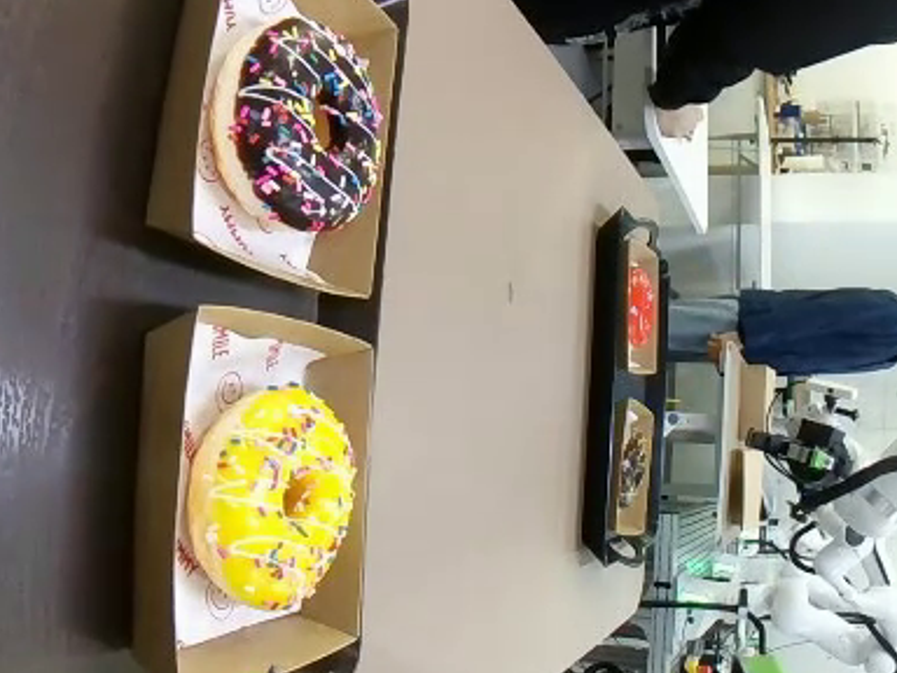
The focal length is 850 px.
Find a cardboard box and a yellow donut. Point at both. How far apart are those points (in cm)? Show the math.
Cardboard box: pixel (204, 669), depth ≈ 30.7 cm
Yellow donut: pixel (272, 468), depth ≈ 32.2 cm
Offset across the image ≈ 8.4 cm
Depth offset = 32.2 − 30.7 = 1.5 cm
Distance = √(offset across the image² + depth offset²) = √(8.4² + 1.5²) = 8.5 cm
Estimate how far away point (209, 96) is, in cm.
28.9
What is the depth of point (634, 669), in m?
2.681
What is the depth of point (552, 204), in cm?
74.9
